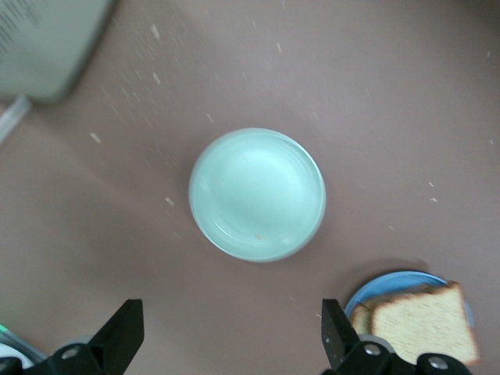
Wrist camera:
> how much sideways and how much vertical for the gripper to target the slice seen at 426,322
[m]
Right 0.275 m; down 0.164 m
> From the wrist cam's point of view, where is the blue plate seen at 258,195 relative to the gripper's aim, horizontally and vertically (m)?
Right 0.018 m; up 0.028 m
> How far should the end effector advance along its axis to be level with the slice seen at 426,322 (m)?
Approx. 0.281 m
